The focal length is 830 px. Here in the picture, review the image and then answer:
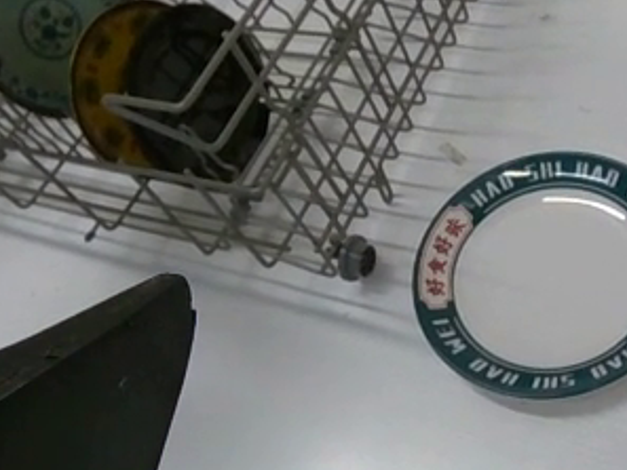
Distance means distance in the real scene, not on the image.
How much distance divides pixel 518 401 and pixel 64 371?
0.478 m

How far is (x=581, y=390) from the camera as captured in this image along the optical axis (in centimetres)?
51.4

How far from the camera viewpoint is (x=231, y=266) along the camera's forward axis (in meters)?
0.714

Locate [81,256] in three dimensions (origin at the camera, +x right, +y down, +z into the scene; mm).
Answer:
(-204, 18, 791)

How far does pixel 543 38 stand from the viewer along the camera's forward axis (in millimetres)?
710

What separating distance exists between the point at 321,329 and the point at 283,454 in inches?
3.77

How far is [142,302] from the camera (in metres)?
0.135

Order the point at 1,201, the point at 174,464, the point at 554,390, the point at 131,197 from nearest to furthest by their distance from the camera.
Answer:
the point at 554,390
the point at 174,464
the point at 131,197
the point at 1,201

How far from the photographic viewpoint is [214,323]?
27.11 inches

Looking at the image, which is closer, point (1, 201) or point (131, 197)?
point (131, 197)

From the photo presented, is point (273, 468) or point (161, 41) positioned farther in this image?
point (161, 41)

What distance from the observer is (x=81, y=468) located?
0.116 metres

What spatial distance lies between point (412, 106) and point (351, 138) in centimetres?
6.2

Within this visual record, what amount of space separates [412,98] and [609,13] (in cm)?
19.1

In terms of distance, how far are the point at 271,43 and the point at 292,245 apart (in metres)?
0.245

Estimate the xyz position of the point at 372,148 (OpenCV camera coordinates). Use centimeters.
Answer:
(4.7, -6.8, 65.3)

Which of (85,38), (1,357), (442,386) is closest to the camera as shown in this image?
(1,357)

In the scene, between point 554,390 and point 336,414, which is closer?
point 554,390

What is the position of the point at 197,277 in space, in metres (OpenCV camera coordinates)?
(-0.094, 0.034, 0.722)

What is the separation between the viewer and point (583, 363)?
1.749ft

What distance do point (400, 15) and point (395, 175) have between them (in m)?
0.179

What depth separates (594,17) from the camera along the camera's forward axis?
2.295 ft

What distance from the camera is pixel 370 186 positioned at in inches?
26.96
